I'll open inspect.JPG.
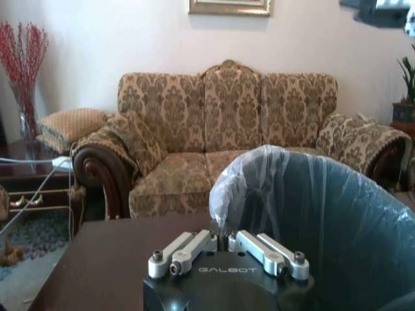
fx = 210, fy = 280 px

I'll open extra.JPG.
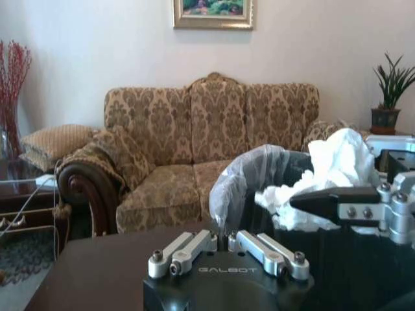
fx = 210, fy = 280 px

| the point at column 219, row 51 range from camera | 221 centimetres |
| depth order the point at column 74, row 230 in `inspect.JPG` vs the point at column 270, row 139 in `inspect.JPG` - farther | The point at column 270, row 139 in `inspect.JPG` |
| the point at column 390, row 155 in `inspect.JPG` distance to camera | 153 centimetres |
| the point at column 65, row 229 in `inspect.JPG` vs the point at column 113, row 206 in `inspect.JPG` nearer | The point at column 113, row 206 in `inspect.JPG` |
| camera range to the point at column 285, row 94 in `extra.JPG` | 208 centimetres |
